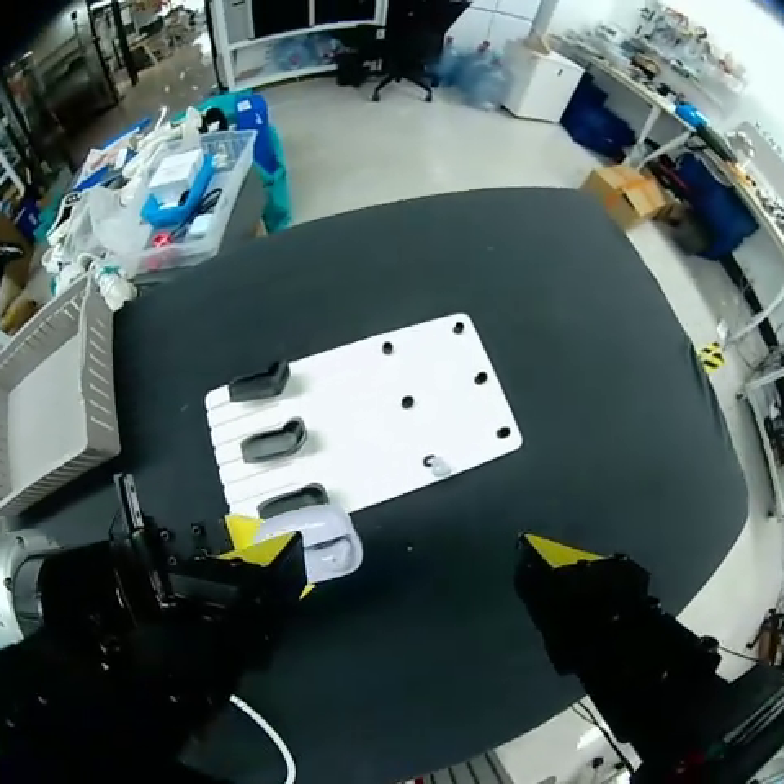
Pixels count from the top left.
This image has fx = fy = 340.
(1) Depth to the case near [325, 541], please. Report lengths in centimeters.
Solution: 15.5 cm
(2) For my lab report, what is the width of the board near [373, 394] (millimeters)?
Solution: 159 mm
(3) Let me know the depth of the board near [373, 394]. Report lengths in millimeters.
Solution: 338 mm
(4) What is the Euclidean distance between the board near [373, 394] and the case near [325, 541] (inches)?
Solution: 7.9 in
